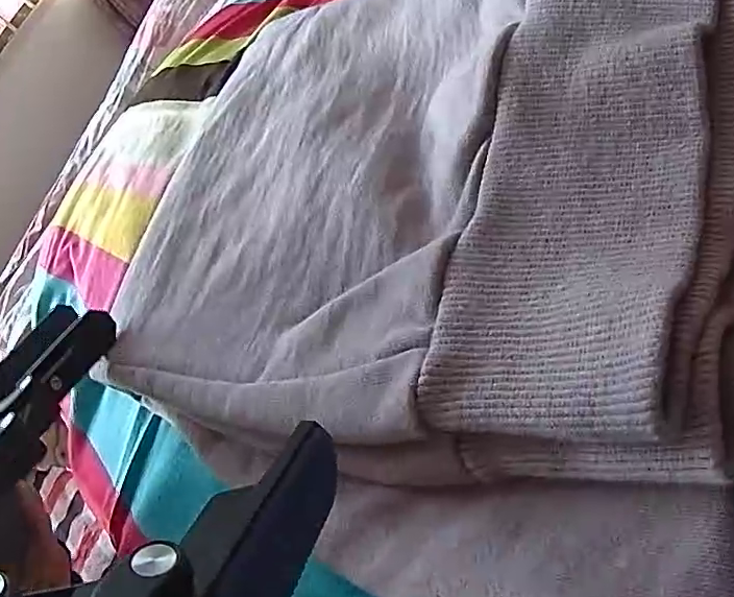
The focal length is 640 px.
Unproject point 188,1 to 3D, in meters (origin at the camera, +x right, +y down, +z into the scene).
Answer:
(-0.509, -0.749, 1.520)

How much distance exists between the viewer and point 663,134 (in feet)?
0.417

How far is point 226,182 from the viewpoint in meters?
0.281

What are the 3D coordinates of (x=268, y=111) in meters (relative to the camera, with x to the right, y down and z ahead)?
(-0.047, -0.083, 0.283)

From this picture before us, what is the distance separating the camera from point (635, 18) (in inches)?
5.48

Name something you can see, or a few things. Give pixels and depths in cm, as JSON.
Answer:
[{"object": "soft mauve knitted pants", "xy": [638, 163], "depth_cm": 12.9}, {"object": "ribbed cuffs", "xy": [596, 246], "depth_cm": 12.9}]

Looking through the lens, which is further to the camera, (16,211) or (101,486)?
(16,211)

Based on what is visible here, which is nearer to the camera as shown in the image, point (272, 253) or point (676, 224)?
point (676, 224)

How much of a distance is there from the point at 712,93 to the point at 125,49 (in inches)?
96.37

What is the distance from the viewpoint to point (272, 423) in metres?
0.188

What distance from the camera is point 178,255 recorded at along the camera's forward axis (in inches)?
11.10

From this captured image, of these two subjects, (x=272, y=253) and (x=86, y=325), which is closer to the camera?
(x=272, y=253)

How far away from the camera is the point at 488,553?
14.5 cm

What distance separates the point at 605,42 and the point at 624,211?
5.0 cm

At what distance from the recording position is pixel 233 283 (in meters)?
0.240

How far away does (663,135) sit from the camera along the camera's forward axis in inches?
5.00

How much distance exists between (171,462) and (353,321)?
151 mm

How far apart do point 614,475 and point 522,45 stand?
0.380ft
